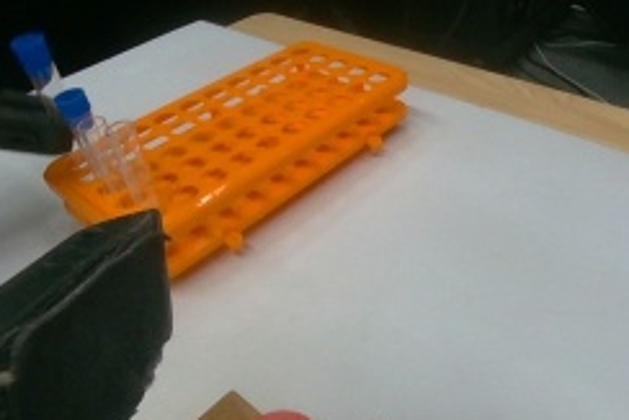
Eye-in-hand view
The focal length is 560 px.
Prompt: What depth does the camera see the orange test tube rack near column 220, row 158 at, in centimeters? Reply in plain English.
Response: The camera is 36.0 cm from the orange test tube rack near column 220, row 158.

